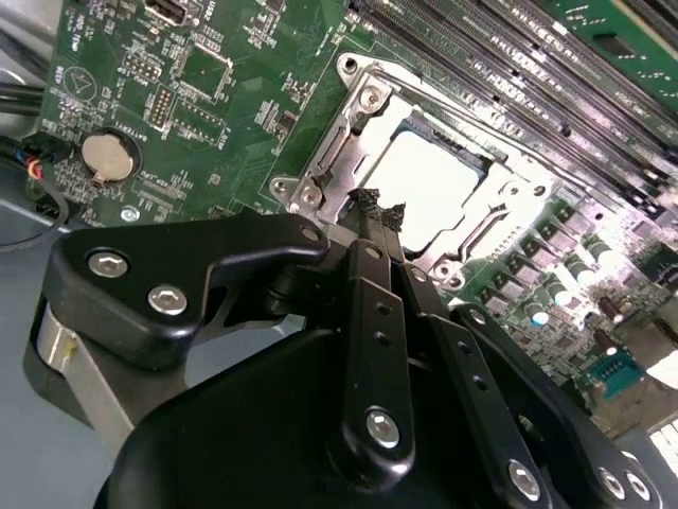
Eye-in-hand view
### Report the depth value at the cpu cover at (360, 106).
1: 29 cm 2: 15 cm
2

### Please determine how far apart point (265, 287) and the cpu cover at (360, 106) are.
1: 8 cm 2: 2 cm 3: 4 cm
1

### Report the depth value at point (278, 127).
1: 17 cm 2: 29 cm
1

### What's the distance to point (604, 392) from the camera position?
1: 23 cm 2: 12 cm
1

